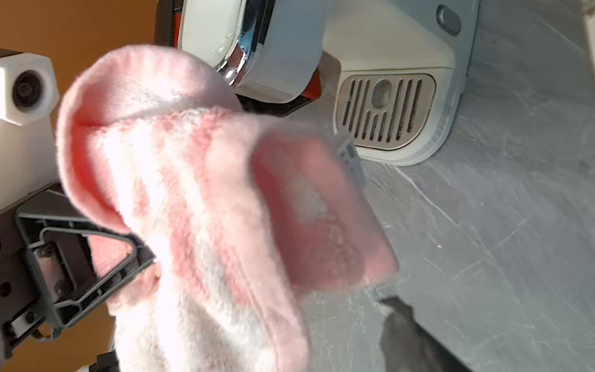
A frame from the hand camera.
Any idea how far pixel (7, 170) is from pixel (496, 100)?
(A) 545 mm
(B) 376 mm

B

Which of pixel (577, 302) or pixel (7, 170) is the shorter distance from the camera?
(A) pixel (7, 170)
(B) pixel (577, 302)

A

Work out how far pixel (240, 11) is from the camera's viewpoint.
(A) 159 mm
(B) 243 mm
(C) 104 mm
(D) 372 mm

B

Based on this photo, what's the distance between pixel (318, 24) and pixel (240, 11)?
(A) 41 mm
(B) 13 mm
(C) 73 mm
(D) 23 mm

C

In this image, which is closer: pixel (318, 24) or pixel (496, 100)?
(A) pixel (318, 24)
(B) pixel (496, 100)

A

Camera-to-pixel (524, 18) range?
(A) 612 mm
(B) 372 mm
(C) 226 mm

B

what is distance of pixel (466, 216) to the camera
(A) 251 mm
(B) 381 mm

B

